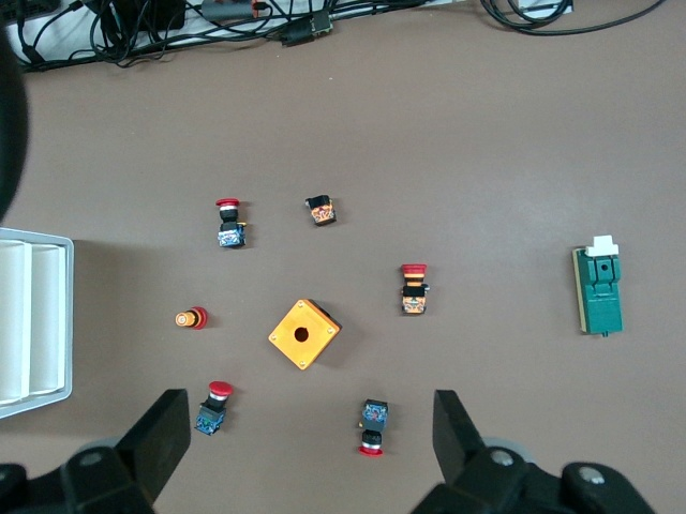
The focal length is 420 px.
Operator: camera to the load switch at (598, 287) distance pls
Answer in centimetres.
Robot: Maybe 57.3 centimetres.
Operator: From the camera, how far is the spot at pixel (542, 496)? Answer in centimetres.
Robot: Estimated at 10.0 centimetres.
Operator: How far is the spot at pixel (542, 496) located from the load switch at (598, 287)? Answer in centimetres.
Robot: Around 56.3 centimetres, point to point.
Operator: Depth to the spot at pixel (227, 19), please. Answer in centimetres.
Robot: Close to 72.4 centimetres.
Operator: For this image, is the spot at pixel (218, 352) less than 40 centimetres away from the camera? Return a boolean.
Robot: False
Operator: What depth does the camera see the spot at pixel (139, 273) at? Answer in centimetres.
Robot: It's 73.2 centimetres away.
